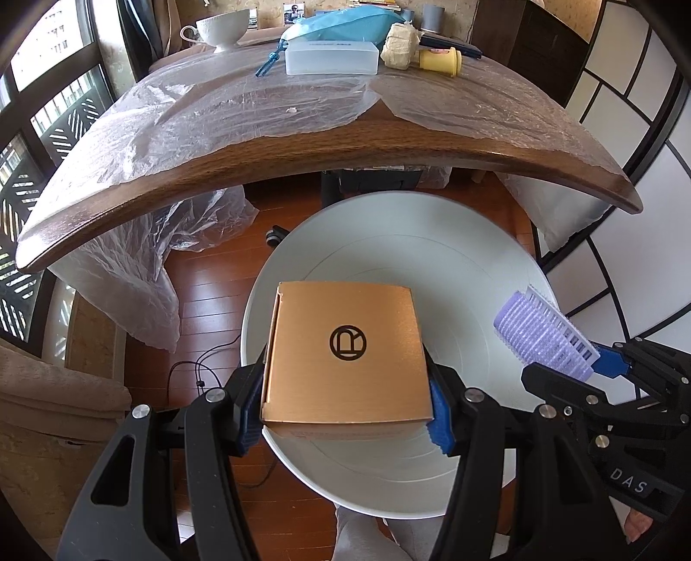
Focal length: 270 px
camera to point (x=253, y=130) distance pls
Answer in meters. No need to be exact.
0.12 m
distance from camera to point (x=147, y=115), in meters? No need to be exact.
0.15 m
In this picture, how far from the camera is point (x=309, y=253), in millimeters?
225 mm
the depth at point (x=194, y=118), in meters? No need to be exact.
0.14 m
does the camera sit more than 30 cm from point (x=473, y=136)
no
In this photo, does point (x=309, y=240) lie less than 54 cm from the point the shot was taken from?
yes
